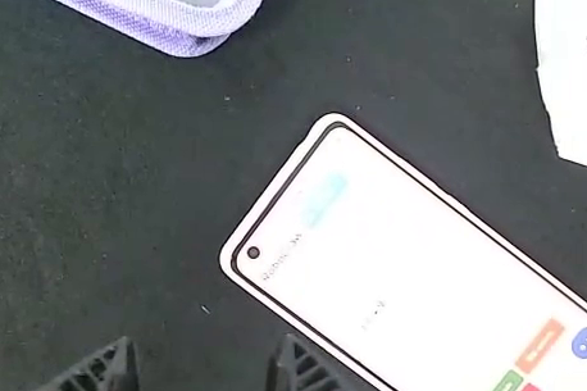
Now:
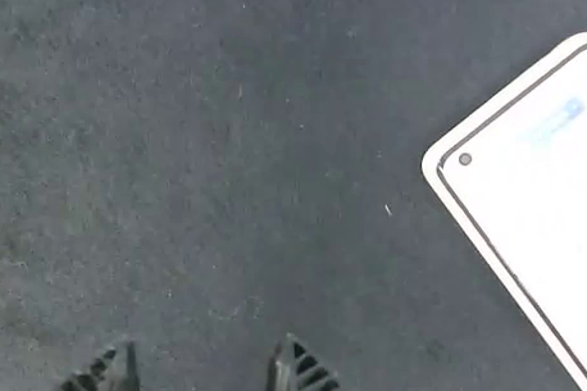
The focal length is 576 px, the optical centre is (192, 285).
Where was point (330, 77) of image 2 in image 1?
[113, 211]
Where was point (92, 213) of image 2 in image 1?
out of view
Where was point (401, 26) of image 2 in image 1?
[163, 151]
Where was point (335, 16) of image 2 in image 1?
[102, 157]
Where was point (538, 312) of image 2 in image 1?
[362, 369]
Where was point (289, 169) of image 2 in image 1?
[99, 299]
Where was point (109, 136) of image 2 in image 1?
out of view
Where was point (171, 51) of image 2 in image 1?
out of view
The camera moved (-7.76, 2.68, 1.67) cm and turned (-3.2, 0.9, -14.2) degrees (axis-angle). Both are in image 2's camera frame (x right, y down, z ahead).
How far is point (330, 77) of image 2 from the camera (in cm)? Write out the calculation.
Same point in image 1: (113, 211)
Lens distortion: small
With the camera's turn undone = (113, 211) rotated by (3.2, -0.9, 14.2) degrees = (128, 160)
Disparity in x = 128 - 330 = -202 px
Pixels from centre = 128 - 192 = -64 px
Depth = (focal length × move right - pixels from centre × move ahead) / disparity = (576 × (-7.76) - (-64) × 1.67) / (-202) = (-4469.76 - (-106.88)) / (-202) = -4362.88 / (-202) = 21.6 cm
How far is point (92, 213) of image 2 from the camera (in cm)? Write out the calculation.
Same point in image 1: out of view, so can't triangulate
Estimated depth ≈ 22.4 cm
